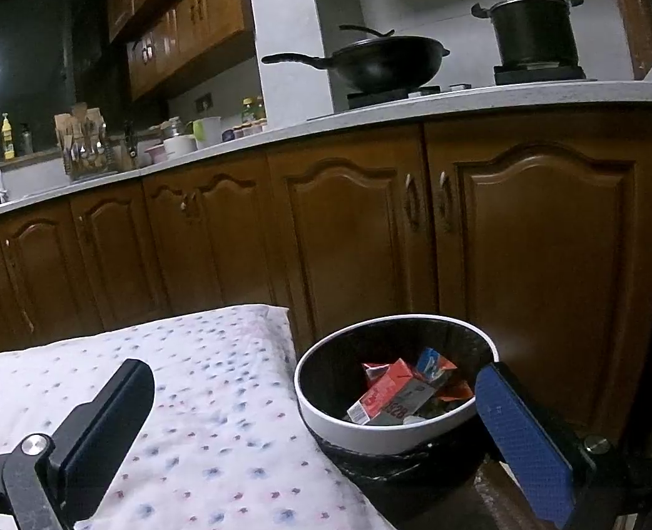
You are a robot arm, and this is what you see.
**Question:** Depth estimate for the spot at (400, 243), please.
a: 121.6 inches b: 31.3 inches c: 61.7 inches
**Answer:** b

**Question:** farther from camera: the spot at (259, 256) or the spot at (534, 117)?
a: the spot at (259, 256) b: the spot at (534, 117)
**Answer:** a

**Question:** Find the distance between the spot at (275, 0) and the camera.
a: 136.5 inches b: 45.3 inches c: 78.7 inches
**Answer:** b

**Question:** How much further away from here is the spot at (217, 82) than the spot at (426, 301)?
a: 43.1 inches b: 88.3 inches c: 21.0 inches
**Answer:** a

**Question:** Estimate how far from the lens the spot at (643, 265) is.
a: 27.5 inches b: 59.3 inches c: 18.7 inches d: 40.4 inches
**Answer:** c

**Question:** Please estimate how far the spot at (643, 265) lies from the spot at (275, 0).
a: 98.7 inches b: 54.0 inches
**Answer:** b

